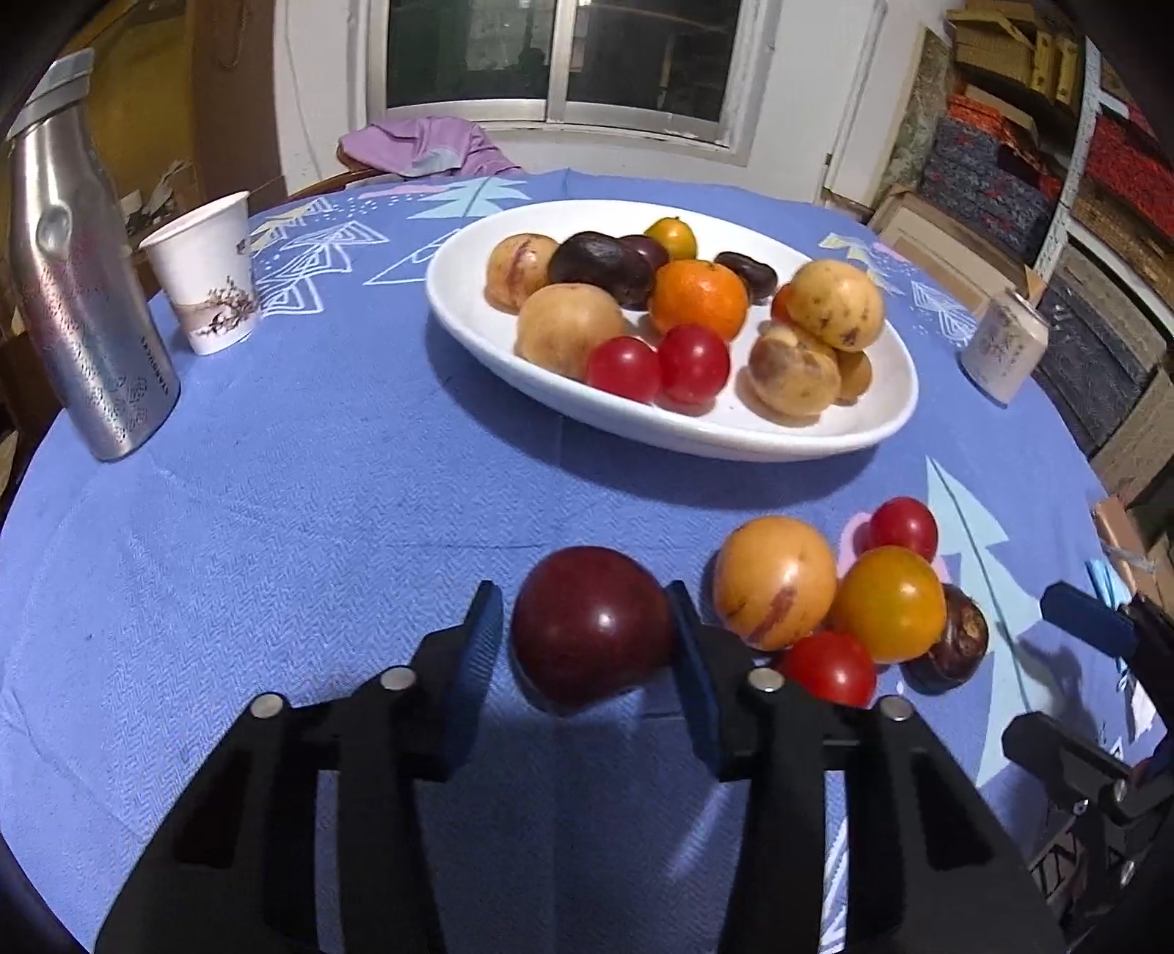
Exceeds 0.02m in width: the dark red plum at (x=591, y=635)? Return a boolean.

true

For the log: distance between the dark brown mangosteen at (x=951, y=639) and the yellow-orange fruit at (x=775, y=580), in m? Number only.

0.077

